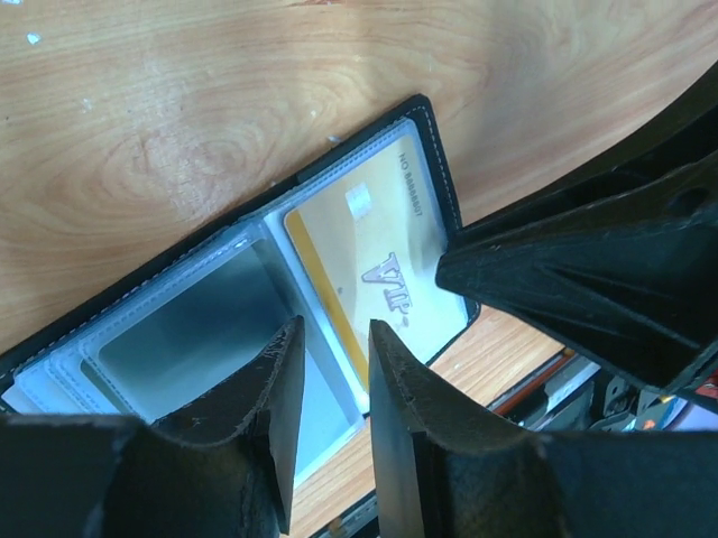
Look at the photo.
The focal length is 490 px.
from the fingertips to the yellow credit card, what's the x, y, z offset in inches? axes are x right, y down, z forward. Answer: (0.4, -1.3, 0.4)
